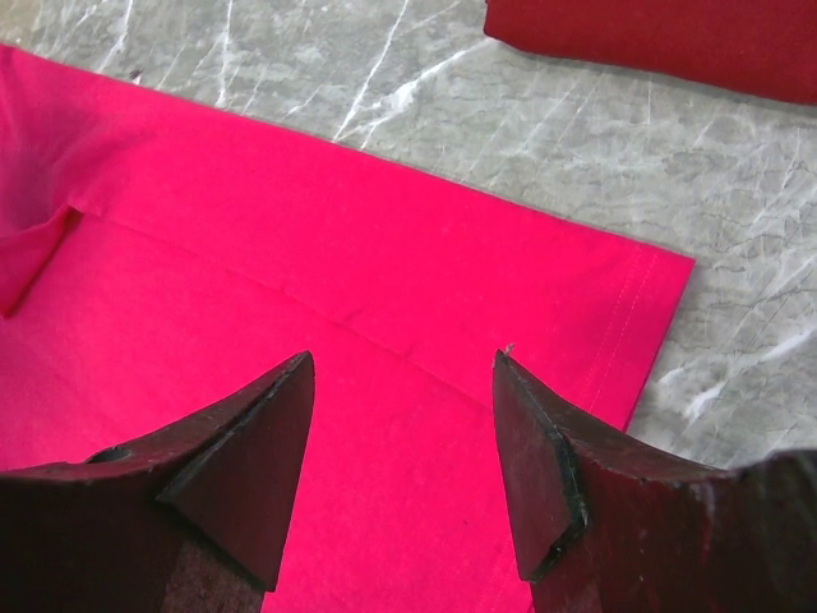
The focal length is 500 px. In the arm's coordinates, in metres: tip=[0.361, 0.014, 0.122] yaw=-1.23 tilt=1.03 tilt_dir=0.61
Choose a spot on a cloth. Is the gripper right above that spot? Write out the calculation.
Cloth: at (227, 243)
Where the gripper would land: (500, 360)
Gap right in the picture ~ -0.179 m
Gap up in the picture ~ 0.074 m
Picture right, in the arm's axes = (cos(yaw), sin(yaw)) = (cos(-1.23), sin(-1.23)) = (0.334, -0.942)
Picture up, in the arm's axes = (-sin(yaw), cos(yaw)) = (0.942, 0.334)
Move = gap right * picture right + gap up * picture up = -0.179 * (0.334, -0.942) + 0.074 * (0.942, 0.334) = (0.010, 0.193) m
Goal = tip + move = (0.361, 0.014) + (0.010, 0.193) = (0.371, 0.207) m
Distance to move = sqrt(0.010**2 + 0.193**2) = 0.193 m
Lined up (within 0.02 m)? 0.193 >= 0.02, so no
